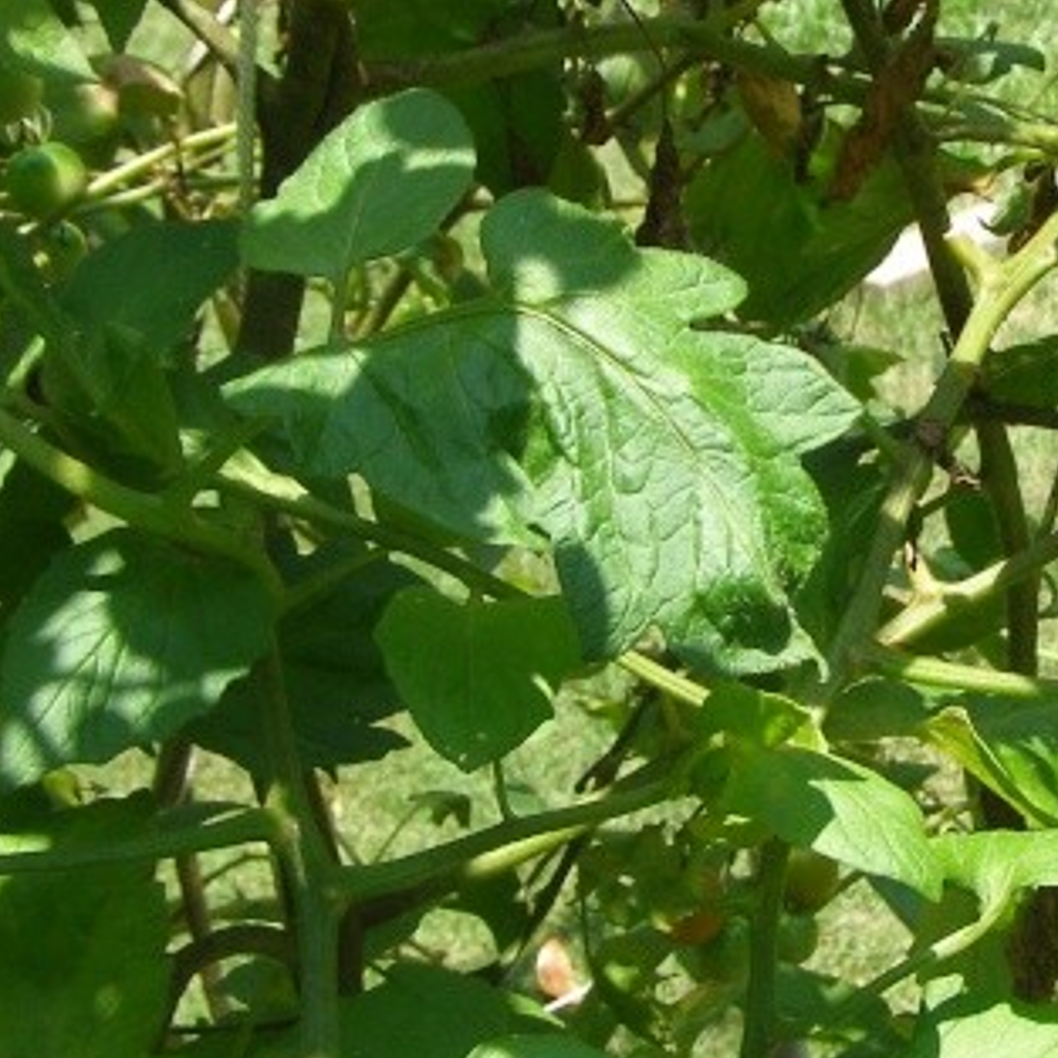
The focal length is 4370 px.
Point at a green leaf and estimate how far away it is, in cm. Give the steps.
Pixel: (589, 434)
Edge pixels: (272, 366), (819, 529)
Apparent span = sqrt((819 - 272)^2 + (529 - 366)^2) = 571 px
Actual span ≈ 13.8 cm
Depth = focal length * actual span / apparent span = 4370 * 13.8 / 571 = 105.6 cm
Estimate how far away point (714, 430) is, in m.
1.060
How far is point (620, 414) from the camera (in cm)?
106.1
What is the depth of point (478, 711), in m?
1.109
